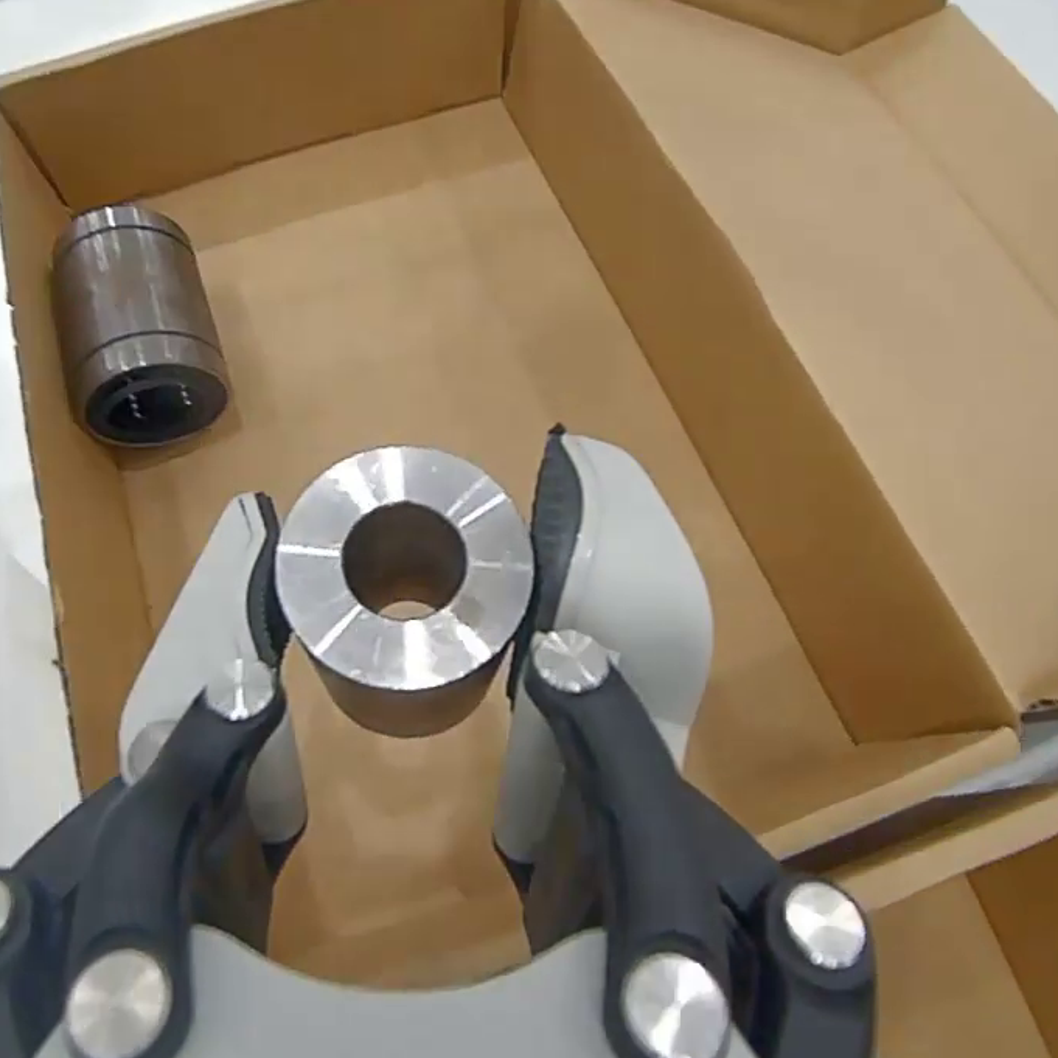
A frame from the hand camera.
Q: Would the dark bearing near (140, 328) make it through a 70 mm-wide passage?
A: Yes
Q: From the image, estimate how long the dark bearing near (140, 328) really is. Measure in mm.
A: About 84 mm
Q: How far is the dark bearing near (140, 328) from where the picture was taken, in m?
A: About 0.238 m
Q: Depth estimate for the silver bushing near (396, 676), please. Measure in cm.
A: About 10.1 cm
